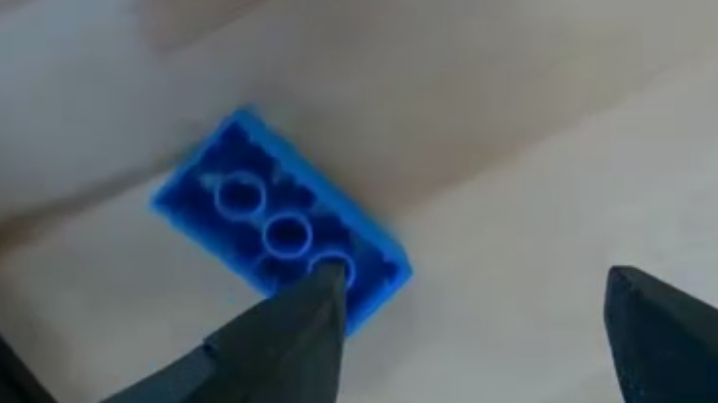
Say whether the surface at (353, 213) sits closer to the lens than the surface at (305, 280) does. -> No.
Is distance camera to the surface at (545, 14) smaller than 0.09 metres? -> No.
camera distance: the surface at (197, 366) less than the surface at (176, 42)? -> Yes.
What's the distance to the surface at (362, 172) from the camera position, in meters? -> The camera is 0.191 metres from the surface at (362, 172).
From the camera, how far is the surface at (648, 211), in meters? -> Roughly 0.200 metres from the viewpoint.
How far is the surface at (353, 213) located from the surface at (362, 172), in meters? -> Approximately 0.018 metres.
